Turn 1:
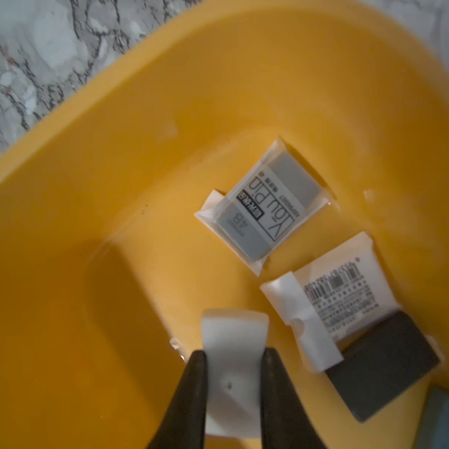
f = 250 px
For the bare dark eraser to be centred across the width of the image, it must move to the left.
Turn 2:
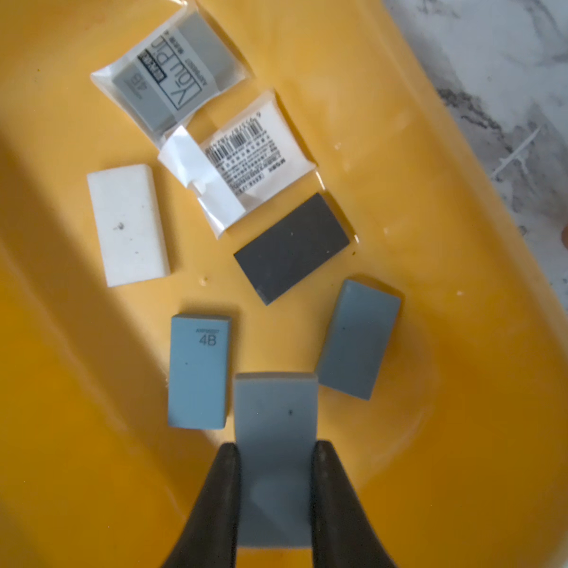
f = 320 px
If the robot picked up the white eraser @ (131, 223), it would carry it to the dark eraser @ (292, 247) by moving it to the right in the frame.
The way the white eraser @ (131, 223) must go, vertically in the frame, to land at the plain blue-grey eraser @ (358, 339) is down.
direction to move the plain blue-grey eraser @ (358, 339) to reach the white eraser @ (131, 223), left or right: left
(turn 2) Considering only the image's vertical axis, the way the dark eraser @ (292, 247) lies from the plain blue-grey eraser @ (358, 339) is up.
